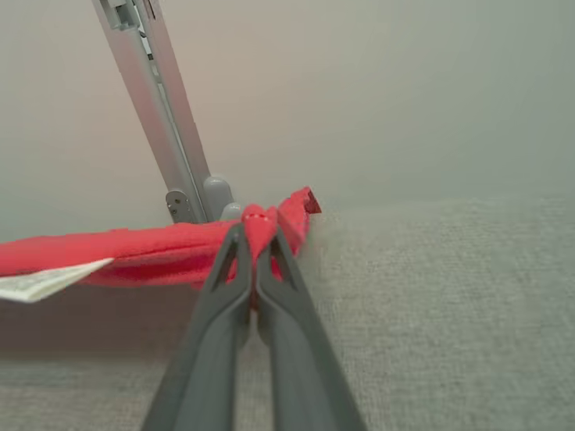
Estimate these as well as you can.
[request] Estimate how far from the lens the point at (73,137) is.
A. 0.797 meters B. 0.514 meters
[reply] B
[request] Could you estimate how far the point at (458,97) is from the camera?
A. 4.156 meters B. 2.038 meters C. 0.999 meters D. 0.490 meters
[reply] D
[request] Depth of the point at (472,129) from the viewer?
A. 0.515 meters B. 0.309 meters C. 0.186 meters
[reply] A
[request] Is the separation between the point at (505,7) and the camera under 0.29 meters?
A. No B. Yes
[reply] A
